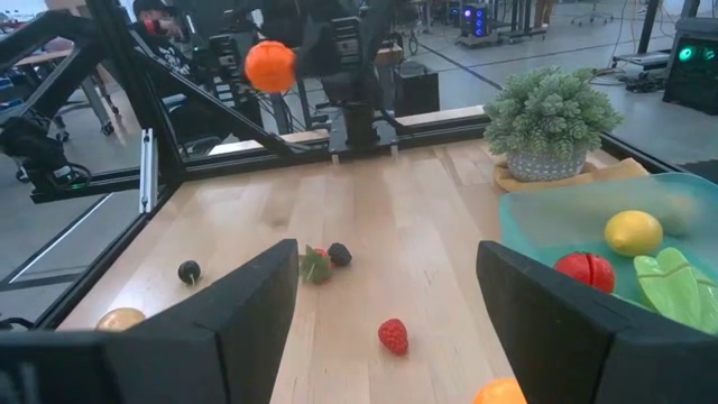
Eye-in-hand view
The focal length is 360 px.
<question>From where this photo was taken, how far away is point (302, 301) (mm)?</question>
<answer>367 mm</answer>
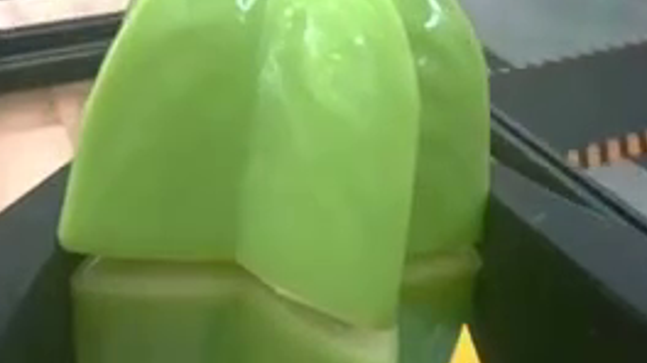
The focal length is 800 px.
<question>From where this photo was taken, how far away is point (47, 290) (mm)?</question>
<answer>75 mm</answer>
